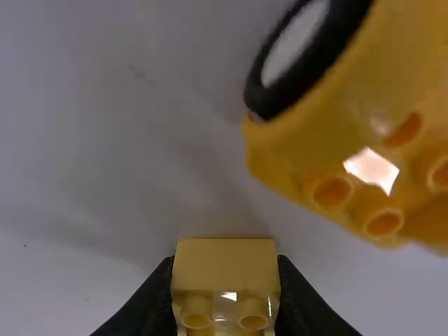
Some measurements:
Let me know the depth of the small yellow block at <224, 270>.
~0.080 m.
For the fingers to point straight at the small yellow block at <224, 270>, how much horizontal and vertical travel is needed?
0.001 m to the left, 0.012 m up.
